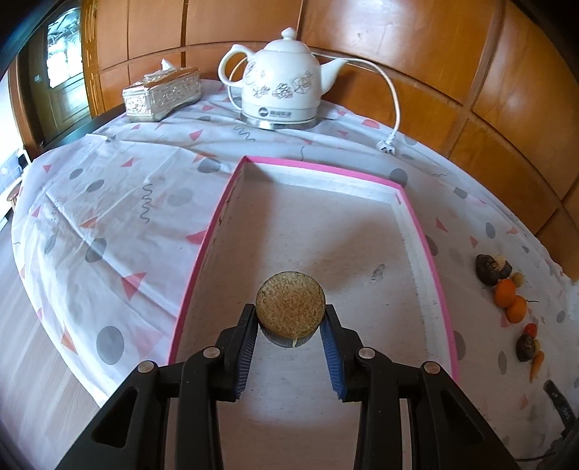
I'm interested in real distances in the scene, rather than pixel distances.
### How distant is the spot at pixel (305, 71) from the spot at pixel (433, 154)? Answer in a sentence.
They're about 29.9 centimeters apart.

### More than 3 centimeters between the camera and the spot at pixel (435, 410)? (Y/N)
Y

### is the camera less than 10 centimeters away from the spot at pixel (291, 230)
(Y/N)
N

